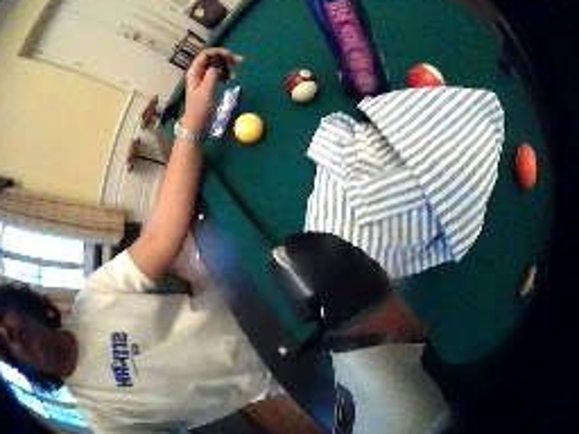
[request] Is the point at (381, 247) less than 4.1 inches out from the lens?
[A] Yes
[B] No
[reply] [B] No
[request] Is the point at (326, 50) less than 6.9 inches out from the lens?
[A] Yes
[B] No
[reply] [B] No
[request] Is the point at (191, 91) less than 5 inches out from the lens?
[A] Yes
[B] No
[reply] [B] No
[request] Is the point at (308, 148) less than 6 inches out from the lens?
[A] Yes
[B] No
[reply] [B] No
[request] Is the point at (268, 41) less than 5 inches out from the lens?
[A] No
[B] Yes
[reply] [A] No
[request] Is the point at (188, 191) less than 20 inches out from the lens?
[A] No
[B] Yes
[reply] [B] Yes
